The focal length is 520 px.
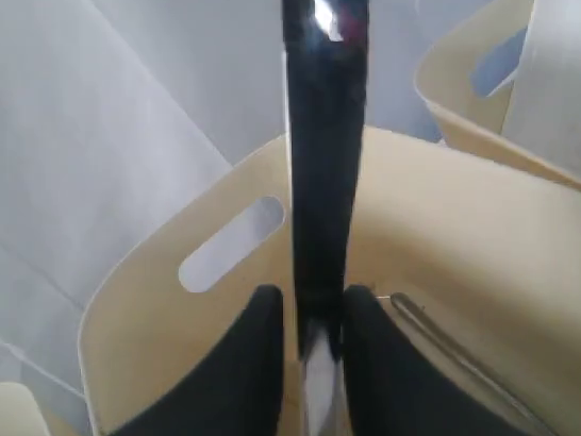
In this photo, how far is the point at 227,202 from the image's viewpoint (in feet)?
1.078

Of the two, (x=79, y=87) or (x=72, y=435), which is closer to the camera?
(x=72, y=435)

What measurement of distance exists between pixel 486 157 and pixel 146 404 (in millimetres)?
197

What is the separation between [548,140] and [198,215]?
223mm

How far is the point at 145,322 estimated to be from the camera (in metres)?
0.302

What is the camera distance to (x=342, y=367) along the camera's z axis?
113mm

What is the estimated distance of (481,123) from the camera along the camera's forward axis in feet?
1.119

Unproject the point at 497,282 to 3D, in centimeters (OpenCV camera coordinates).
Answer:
(10.4, 3.2, 26.3)

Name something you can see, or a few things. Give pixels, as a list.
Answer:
- steel knife (327, 144)

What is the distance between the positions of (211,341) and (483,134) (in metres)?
0.211

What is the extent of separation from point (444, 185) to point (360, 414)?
17.7 cm

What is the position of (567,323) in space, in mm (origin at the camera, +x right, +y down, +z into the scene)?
(122, 46, 233)

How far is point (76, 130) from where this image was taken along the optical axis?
39.2cm

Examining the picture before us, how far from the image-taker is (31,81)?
1.203 feet

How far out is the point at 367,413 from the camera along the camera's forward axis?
8.4 cm

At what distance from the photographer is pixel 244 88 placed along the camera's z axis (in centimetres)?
44.0

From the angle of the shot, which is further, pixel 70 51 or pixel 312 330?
pixel 70 51

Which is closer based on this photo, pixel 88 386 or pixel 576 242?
pixel 576 242
